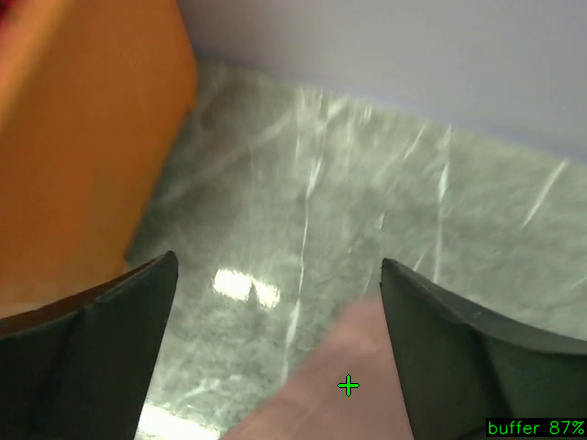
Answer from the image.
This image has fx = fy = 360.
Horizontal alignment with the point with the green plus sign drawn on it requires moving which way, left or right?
right
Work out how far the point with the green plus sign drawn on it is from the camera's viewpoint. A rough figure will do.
25 cm
